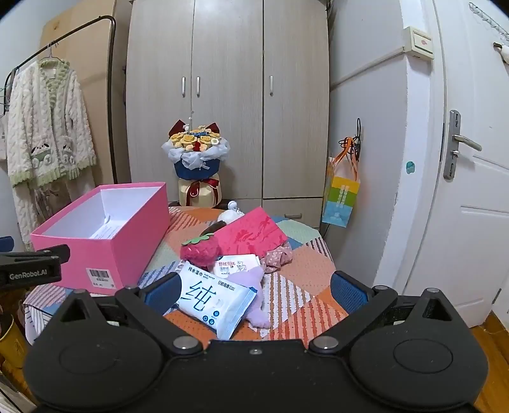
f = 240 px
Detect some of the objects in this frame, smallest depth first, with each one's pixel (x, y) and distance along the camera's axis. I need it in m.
1. white wet wipes pack: [220, 304]; 0.284 m
2. purple plush toy: [253, 277]; 0.342 m
3. pink scrunchie: [274, 260]; 0.408 m
4. red paper envelope: [255, 233]; 0.449 m
5. pink box: [111, 233]; 0.517 m
6. colorful paper gift bag: [342, 185]; 0.798 m
7. flower bouquet: [197, 154]; 0.859 m
8. white door: [158, 80]; 0.944 m
9. white door: [227, 68]; 0.964 m
10. wooden wardrobe: [257, 70]; 0.982 m

